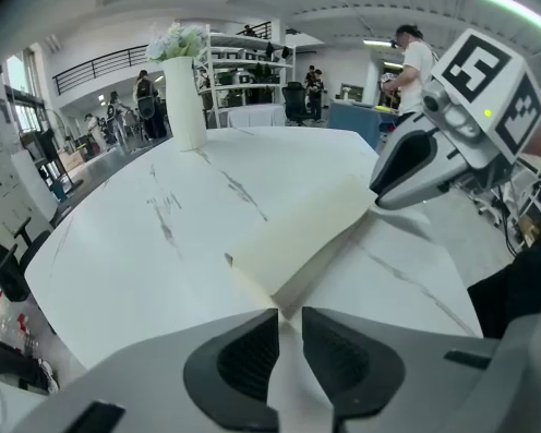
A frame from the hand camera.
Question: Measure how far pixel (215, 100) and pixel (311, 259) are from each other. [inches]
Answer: 119.8 in

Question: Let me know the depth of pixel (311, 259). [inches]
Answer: 5.3 in

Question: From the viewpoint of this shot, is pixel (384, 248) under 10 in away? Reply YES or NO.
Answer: YES

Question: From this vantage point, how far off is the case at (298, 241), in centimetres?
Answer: 14.7 cm

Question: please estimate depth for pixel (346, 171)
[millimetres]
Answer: 272 mm

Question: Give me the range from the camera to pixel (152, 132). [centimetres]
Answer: 301.9 cm

